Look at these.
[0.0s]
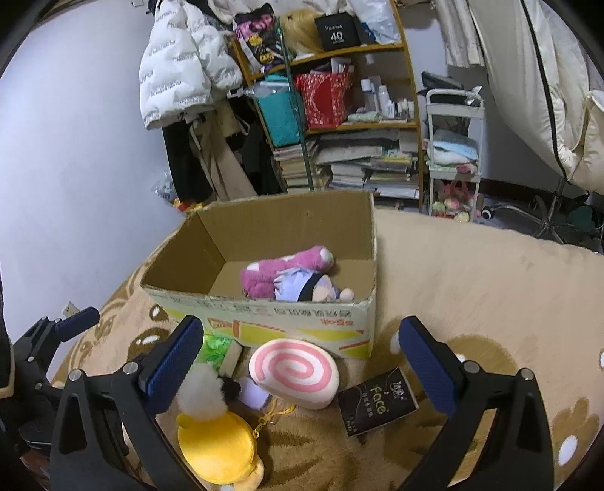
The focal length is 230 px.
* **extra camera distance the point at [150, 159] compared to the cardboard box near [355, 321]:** 0.88 m
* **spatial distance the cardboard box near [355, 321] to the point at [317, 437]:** 0.13 m
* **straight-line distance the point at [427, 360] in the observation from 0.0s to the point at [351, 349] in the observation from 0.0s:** 0.14 m
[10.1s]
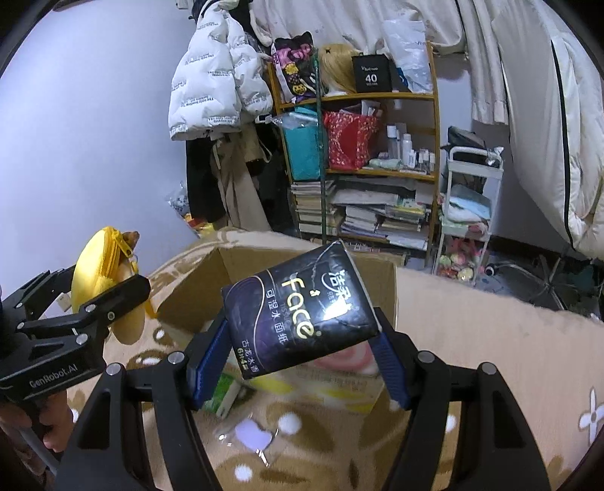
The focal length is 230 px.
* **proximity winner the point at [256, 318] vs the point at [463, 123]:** the point at [256, 318]
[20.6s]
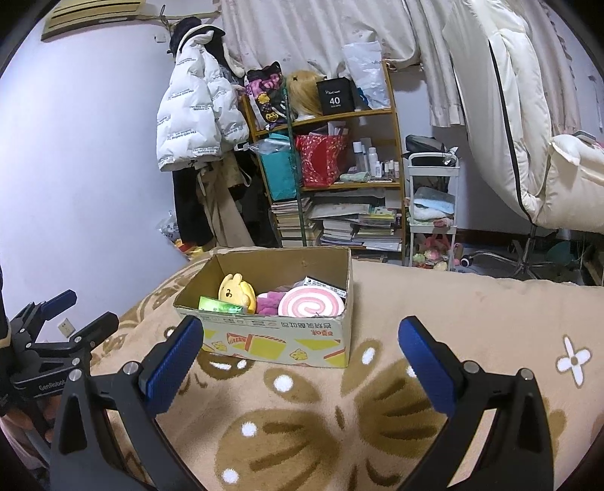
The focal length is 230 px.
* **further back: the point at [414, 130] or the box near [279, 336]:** the point at [414, 130]
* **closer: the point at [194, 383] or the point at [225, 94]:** the point at [194, 383]
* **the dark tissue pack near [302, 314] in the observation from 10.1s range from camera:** 0.09 m
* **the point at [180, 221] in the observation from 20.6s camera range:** 1.15 m
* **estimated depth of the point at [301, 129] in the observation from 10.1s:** 0.87 m
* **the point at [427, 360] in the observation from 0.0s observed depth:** 0.07 m
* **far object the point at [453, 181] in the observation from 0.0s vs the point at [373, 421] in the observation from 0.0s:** the point at [453, 181] in the observation from 0.0s
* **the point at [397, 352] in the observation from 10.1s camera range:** 0.08 m
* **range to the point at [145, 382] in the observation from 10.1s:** 0.06 m
